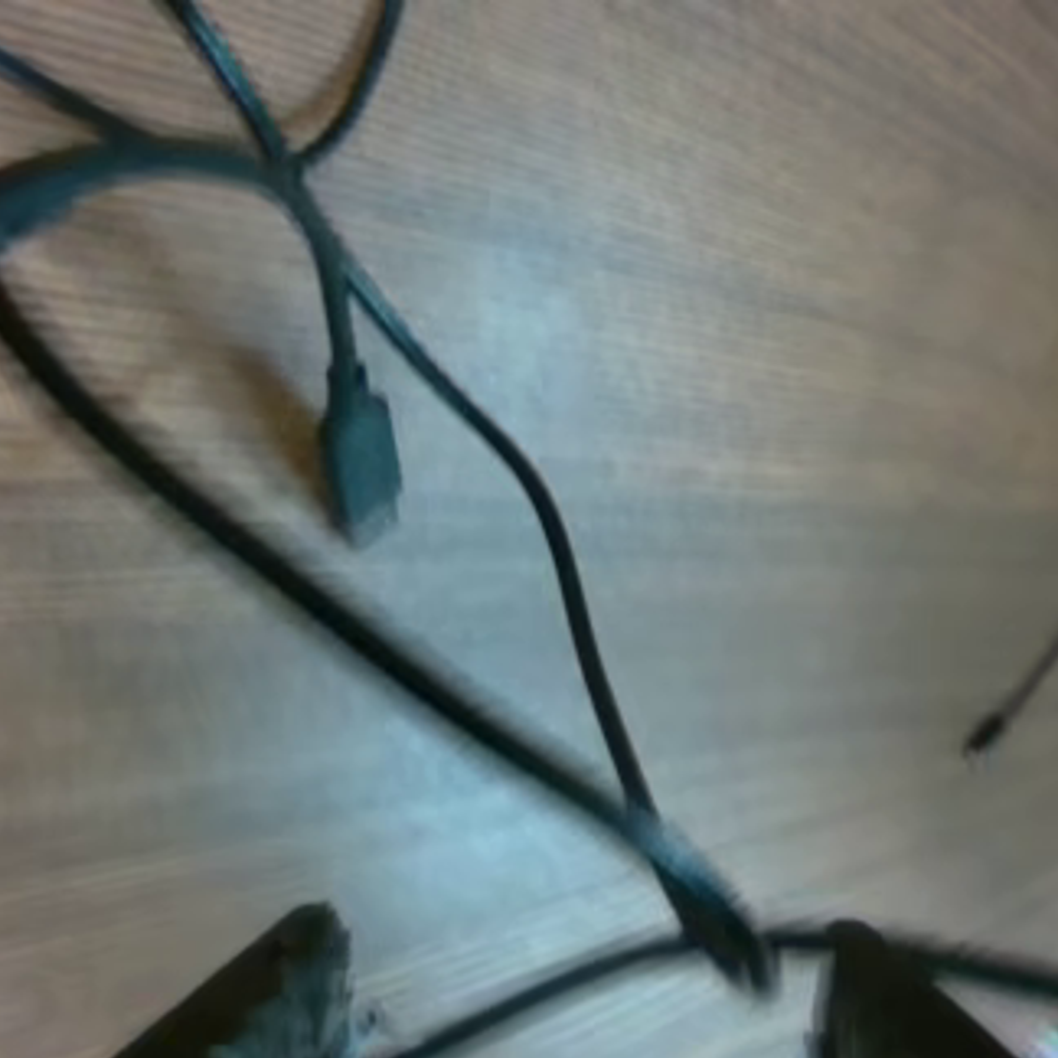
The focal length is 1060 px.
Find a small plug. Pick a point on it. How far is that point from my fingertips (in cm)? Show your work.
Where the fingertips would meet: pixel (586, 965), depth ≈ 9.5 cm
Small plug: pixel (357, 442), depth ≈ 21.1 cm
Ahead = object depth − fingertip depth = 21.1 − 9.5 = 11.6 cm
Right of the fingertips ≈ -4.7 cm
Down from the fingertips ≈ -6.3 cm
Total distance = √(ahead² + right² + down²) = √(11.6² + (-4.7)² + (-6.3)²) = 14.0 cm
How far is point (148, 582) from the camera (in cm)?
19.3
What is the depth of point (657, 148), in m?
0.235
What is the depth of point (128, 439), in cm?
18.1
